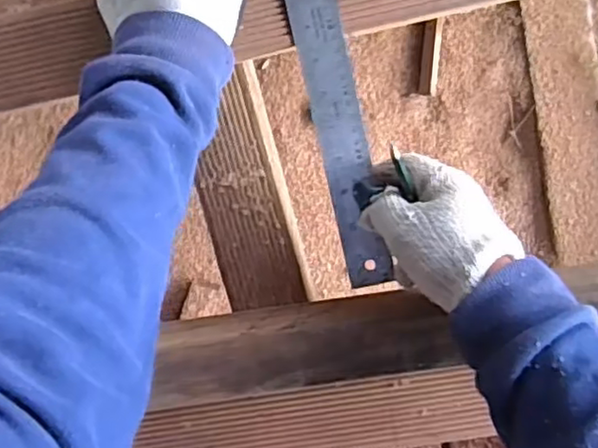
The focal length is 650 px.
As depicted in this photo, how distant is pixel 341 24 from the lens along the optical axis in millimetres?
469

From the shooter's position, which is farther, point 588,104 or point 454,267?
point 588,104

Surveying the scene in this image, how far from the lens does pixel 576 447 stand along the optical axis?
1.175 feet

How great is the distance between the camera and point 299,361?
49.6cm

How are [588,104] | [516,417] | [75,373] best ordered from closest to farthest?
[75,373] < [516,417] < [588,104]

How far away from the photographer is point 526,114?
141.3 centimetres

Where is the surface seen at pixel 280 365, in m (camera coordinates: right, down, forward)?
(-0.012, 0.104, 0.499)

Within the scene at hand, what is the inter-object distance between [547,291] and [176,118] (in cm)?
26.0

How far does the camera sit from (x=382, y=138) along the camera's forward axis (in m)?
1.469

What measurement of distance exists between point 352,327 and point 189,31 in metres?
0.242

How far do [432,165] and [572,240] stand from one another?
1123 mm

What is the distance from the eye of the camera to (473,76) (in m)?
1.410

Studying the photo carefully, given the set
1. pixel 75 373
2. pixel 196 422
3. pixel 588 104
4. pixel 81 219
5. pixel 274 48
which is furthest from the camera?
pixel 588 104

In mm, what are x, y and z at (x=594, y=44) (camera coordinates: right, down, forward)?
(673, -407, 1372)

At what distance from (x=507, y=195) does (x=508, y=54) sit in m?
0.329

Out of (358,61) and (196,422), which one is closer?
(196,422)

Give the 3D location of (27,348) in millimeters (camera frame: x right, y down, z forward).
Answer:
(-111, 50, 291)

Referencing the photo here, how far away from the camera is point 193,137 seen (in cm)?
41.3

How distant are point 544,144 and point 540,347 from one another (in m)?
1.145

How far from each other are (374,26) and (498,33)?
103.7 centimetres

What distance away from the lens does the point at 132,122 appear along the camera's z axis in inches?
14.92

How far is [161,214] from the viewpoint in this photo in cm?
38.0

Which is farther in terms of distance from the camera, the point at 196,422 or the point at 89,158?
the point at 196,422
